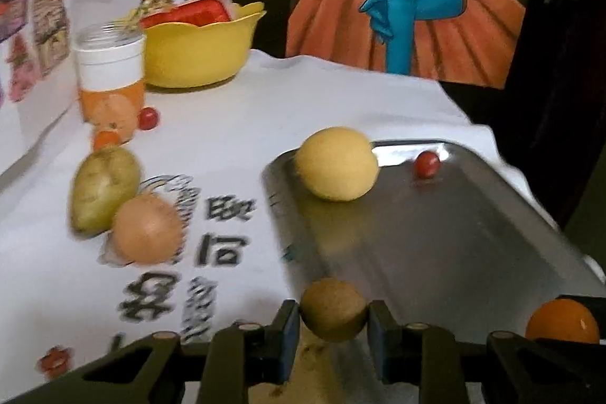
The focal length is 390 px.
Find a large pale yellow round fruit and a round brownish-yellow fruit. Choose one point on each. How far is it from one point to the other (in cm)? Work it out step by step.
Large pale yellow round fruit: pixel (337, 163), depth ≈ 28.6 cm
Round brownish-yellow fruit: pixel (333, 309), depth ≈ 15.7 cm
Difference across the image ≈ 7.7 cm
Depth difference = 28.6 - 15.7 = 12.9 cm
Straight-line distance = √(difference across the image² + depth difference²) = √(7.7² + 12.9²) = 15.0 cm
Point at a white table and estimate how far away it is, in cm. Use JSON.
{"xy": [234, 112], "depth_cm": 43.8}
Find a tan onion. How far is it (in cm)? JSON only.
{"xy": [147, 229], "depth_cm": 22.1}
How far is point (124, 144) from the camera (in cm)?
35.9
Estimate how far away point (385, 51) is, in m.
0.88
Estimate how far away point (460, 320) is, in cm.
22.8
